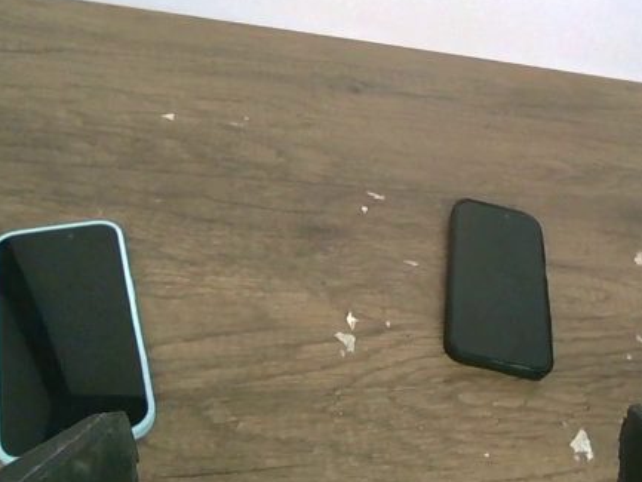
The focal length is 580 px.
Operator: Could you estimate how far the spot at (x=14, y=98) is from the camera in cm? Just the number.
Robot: 48.0
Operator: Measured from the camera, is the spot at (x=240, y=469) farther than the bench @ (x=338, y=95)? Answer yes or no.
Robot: No
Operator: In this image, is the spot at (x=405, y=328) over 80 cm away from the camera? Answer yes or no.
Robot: No
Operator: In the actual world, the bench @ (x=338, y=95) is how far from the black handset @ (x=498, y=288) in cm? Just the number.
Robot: 25.0
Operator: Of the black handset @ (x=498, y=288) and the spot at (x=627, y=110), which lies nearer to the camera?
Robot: black handset @ (x=498, y=288)
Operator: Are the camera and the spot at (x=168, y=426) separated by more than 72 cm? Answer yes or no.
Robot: No
